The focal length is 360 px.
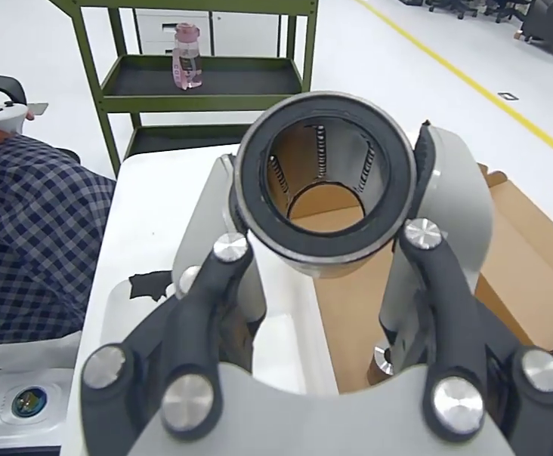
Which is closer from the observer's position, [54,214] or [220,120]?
[54,214]

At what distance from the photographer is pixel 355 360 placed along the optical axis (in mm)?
428

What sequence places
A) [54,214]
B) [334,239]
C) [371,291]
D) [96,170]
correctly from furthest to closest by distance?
1. [96,170]
2. [54,214]
3. [371,291]
4. [334,239]

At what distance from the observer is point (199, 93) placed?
3.975 feet

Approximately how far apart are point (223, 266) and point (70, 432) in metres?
0.400

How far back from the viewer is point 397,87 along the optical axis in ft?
6.817

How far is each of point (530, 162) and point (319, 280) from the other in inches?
63.78

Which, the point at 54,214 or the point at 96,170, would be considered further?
the point at 96,170

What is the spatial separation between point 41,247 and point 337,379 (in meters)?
0.450

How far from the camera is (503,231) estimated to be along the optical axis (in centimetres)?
52.5

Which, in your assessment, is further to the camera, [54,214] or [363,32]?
[363,32]

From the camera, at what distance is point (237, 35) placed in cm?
191.4

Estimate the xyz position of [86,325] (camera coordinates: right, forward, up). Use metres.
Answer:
(-0.217, 0.478, -0.108)

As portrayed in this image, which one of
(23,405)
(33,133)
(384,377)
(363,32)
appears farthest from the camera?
(363,32)

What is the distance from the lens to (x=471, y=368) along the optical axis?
63 millimetres

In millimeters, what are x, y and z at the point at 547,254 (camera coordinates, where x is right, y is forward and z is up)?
(417, 514, -49)

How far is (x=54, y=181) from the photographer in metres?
0.566

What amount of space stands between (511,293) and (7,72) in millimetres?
2610

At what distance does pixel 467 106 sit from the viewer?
192.5 cm

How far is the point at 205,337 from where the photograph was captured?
0.251 feet

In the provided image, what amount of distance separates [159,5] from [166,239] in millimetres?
707

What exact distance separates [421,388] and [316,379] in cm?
37.1

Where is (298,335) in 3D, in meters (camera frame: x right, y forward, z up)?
(0.025, 0.452, -0.122)
